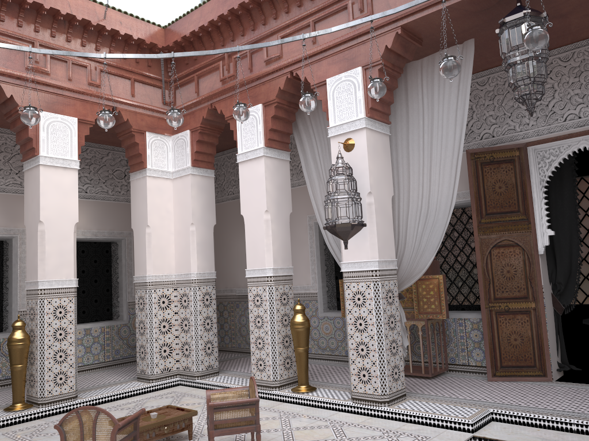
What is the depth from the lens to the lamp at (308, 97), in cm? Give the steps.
Edges: (304, 37), (300, 109)
Physical size across the view ≈ 32.2 cm
Size in pixels = sqrt((304 - 300)^2 + (109 - 37)^2) = 72 px
Focal length ≈ 510 px
Distance from the camera = focal length * physical size / size in pixels = 510 * 32.2 / 72 = 228.1 cm
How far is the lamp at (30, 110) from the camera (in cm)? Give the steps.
Edges: (28, 56), (40, 120)
Physical size across the view ≈ 28.4 cm
Size in pixels = sqrt((40 - 28)^2 + (120 - 56)^2) = 65 px
Distance from the camera = focal length * physical size / size in pixels = 510 * 28.4 / 65 = 222.8 cm
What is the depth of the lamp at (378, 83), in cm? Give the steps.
Edges: (371, 21), (369, 95)
Physical size across the view ≈ 31.2 cm
Size in pixels = sqrt((371 - 369)^2 + (95 - 21)^2) = 74 px
Distance from the camera = focal length * physical size / size in pixels = 510 * 31.2 / 74 = 215.0 cm
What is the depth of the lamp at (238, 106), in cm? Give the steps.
Edges: (238, 51), (233, 118)
Physical size across the view ≈ 30.9 cm
Size in pixels = sqrt((238 - 233)^2 + (118 - 51)^2) = 67 px
Distance from the camera = focal length * physical size / size in pixels = 510 * 30.9 / 67 = 235.2 cm
